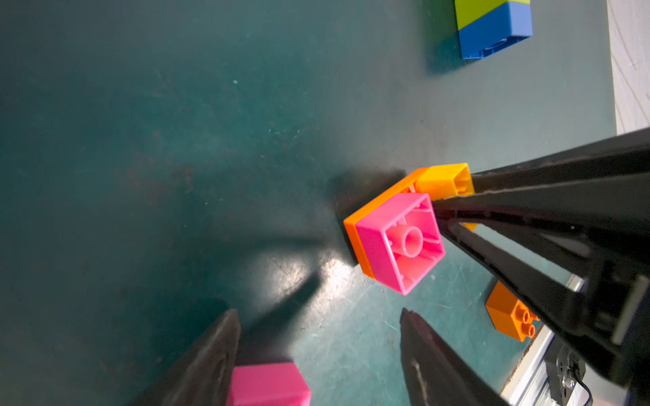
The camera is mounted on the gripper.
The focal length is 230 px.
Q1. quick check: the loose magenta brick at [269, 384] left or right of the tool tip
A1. left

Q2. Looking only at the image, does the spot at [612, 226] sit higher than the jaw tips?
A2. yes

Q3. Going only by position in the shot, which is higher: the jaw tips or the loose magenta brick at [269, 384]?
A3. the jaw tips

